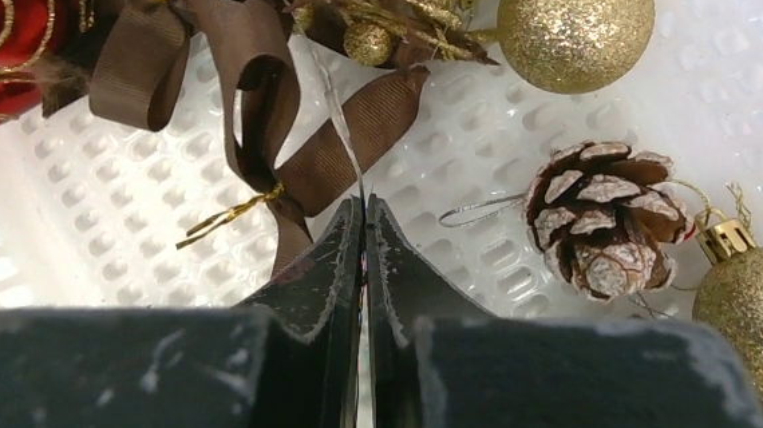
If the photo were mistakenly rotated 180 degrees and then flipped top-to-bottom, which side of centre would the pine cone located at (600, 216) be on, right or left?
Left
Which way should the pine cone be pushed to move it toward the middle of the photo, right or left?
Left
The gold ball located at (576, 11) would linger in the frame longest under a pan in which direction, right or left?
Right
